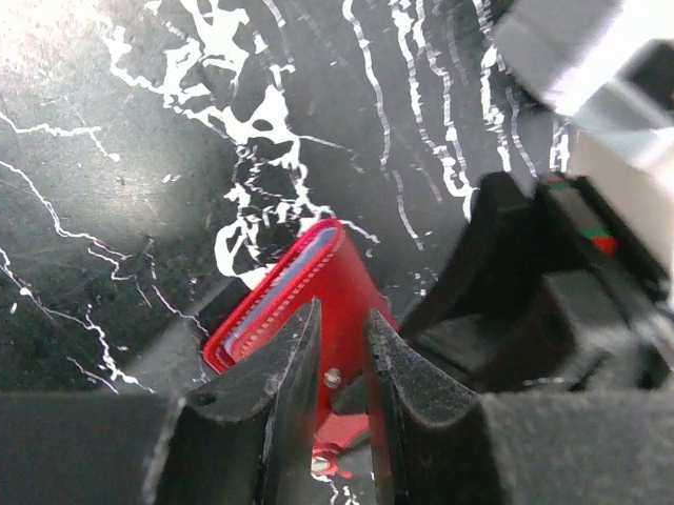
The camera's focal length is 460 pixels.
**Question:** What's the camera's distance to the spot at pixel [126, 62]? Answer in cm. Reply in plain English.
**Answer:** Along the camera's viewing axis, the spot at pixel [126, 62] is 14.0 cm out.

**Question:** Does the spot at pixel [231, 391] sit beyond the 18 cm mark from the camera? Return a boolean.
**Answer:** False

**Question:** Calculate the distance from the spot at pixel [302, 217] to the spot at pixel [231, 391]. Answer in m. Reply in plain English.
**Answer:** The spot at pixel [231, 391] lies at a distance from the spot at pixel [302, 217] of about 0.127 m.

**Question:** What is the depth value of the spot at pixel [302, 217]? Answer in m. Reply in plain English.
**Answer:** The spot at pixel [302, 217] appears at a camera distance of 0.198 m.

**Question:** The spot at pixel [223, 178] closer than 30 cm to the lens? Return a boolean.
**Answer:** True

